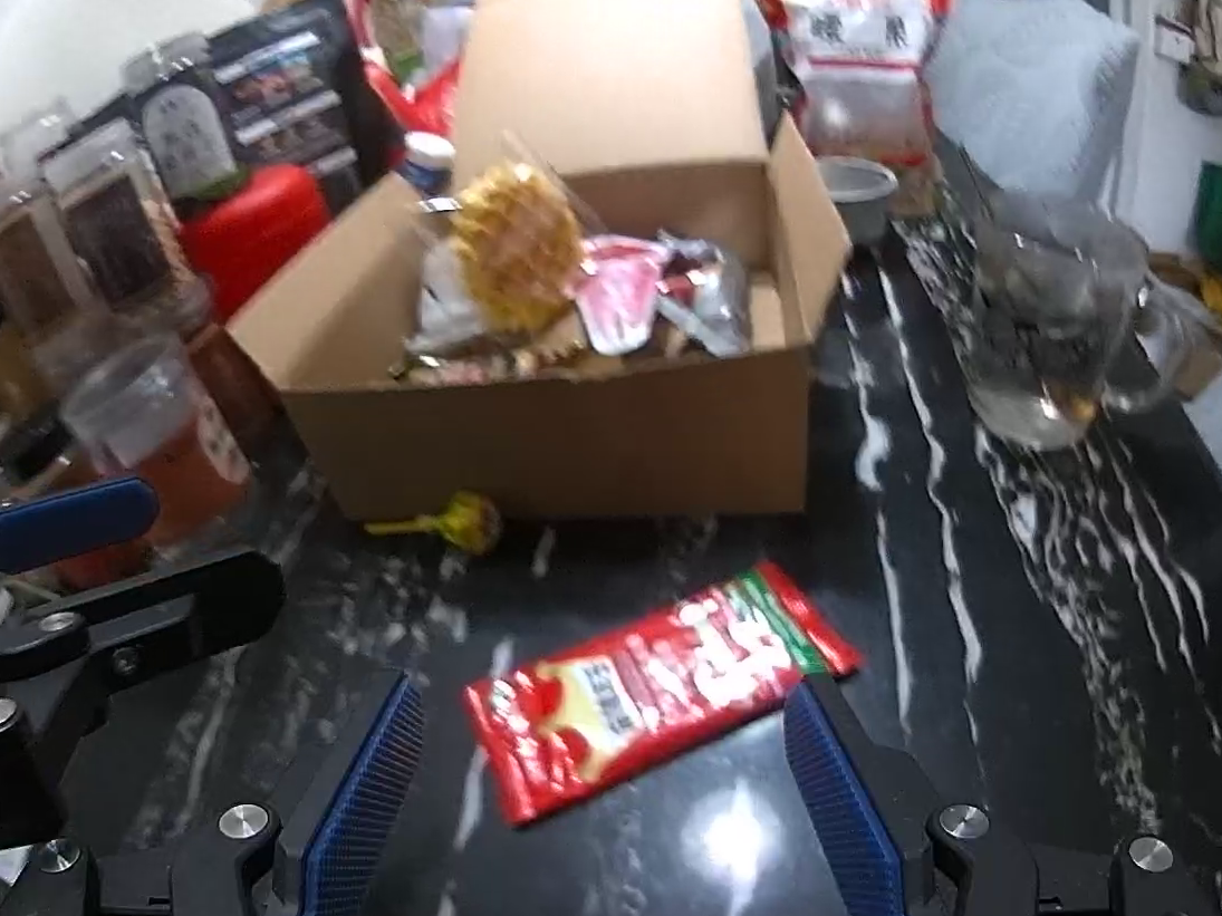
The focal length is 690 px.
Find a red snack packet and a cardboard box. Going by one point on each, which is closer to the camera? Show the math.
Red snack packet: at (590, 715), depth ≈ 23.6 cm
Cardboard box: at (621, 76), depth ≈ 43.5 cm
Depths: 23.6 < 43.5
Closer: red snack packet
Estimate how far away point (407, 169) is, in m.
0.434
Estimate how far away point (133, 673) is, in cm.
9.3
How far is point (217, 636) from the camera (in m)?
0.113
